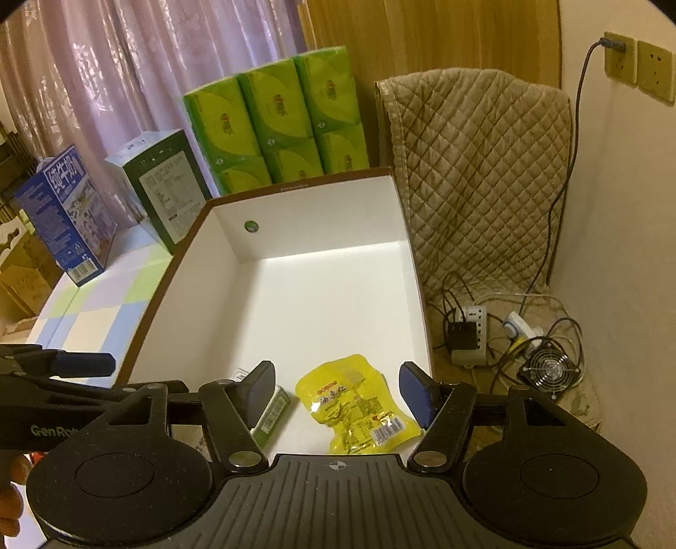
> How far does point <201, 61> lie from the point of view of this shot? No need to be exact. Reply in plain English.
Around 1029 mm.
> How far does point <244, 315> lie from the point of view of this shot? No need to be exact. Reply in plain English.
Around 397 mm.
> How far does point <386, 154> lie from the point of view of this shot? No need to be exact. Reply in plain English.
Around 539 mm.
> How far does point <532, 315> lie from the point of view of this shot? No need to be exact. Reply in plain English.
Around 667 mm.
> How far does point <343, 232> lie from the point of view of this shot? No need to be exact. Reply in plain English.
Around 427 mm.
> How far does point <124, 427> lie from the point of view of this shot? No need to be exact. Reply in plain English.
Around 58 mm.
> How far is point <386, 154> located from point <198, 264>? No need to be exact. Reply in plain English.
My estimate is 384 mm.
